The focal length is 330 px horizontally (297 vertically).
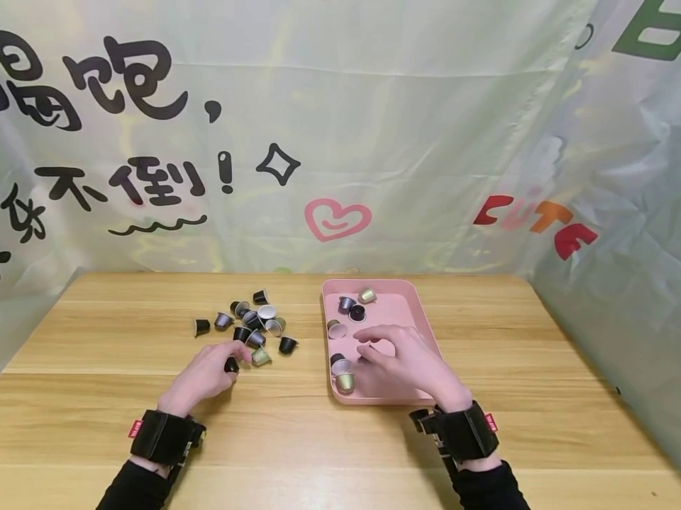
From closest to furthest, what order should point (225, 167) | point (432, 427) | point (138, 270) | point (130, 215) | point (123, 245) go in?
point (432, 427)
point (225, 167)
point (130, 215)
point (123, 245)
point (138, 270)

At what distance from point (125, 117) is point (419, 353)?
54.0 centimetres

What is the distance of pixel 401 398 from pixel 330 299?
0.776 ft

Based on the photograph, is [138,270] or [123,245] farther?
[138,270]

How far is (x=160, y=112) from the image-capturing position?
43.9 cm

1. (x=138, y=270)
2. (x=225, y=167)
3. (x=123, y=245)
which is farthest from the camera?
(x=138, y=270)

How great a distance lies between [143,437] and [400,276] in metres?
0.595

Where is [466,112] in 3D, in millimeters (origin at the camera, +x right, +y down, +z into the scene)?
(176, -223, 495)

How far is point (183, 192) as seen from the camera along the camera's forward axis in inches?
21.50

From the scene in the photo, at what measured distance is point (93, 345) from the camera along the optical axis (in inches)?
21.48

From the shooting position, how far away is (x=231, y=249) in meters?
0.678

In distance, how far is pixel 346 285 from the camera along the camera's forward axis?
0.709 meters

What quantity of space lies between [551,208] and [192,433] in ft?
2.365

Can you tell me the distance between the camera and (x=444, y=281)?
2.591 feet

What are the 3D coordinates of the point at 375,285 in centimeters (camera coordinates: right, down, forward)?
(7.1, 7.2, 71.2)

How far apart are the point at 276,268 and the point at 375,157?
0.358 metres

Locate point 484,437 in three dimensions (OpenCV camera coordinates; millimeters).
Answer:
(153, 218, 380)

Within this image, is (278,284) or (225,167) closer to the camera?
(225,167)

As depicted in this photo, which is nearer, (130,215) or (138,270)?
(130,215)

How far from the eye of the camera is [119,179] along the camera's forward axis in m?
0.517

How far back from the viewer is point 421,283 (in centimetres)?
77.6

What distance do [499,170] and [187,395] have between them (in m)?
0.603

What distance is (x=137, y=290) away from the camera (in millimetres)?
671
